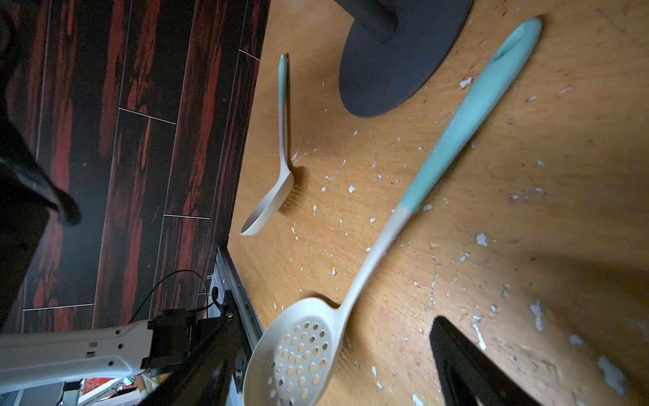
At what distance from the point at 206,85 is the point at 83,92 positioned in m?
0.24

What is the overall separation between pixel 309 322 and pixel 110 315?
69.8cm

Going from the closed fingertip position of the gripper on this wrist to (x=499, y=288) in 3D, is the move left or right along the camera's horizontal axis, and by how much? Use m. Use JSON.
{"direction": "right", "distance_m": 0.087}

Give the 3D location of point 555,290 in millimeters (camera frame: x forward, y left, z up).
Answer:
(100, -101, -37)

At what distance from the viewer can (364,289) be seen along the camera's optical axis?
192mm

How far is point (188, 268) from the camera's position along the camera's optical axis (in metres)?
0.68

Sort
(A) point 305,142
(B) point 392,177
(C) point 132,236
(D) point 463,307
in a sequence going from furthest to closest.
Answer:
1. (C) point 132,236
2. (A) point 305,142
3. (B) point 392,177
4. (D) point 463,307

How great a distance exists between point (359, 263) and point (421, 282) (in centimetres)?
6.0

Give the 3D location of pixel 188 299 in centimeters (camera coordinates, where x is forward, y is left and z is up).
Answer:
(70.4, 43.3, -28.4)

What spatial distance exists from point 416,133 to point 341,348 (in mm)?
184

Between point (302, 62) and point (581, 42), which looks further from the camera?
point (302, 62)

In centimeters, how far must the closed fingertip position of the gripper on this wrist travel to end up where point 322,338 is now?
12.6

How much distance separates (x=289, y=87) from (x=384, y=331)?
36.1 centimetres

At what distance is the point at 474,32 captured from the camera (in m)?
0.14

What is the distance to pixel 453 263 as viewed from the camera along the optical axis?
0.448 feet

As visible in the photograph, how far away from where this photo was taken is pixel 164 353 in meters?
0.35

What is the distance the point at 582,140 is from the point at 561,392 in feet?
0.33

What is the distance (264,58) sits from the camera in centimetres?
54.3

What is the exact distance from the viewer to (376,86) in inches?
8.17

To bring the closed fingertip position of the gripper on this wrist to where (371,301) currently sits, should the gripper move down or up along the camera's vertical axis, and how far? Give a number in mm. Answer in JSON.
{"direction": "down", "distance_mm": 25}

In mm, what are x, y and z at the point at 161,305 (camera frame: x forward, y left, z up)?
(663, 489, -286)

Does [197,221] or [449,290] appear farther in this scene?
[197,221]

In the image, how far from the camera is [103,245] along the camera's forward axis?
0.56m

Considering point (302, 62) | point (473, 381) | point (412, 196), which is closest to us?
point (473, 381)

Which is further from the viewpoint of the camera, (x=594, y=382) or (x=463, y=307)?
(x=463, y=307)

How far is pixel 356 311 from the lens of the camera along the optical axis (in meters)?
0.20

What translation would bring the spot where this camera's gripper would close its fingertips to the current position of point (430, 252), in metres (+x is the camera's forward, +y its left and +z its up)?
(0.053, -0.067, 0.019)
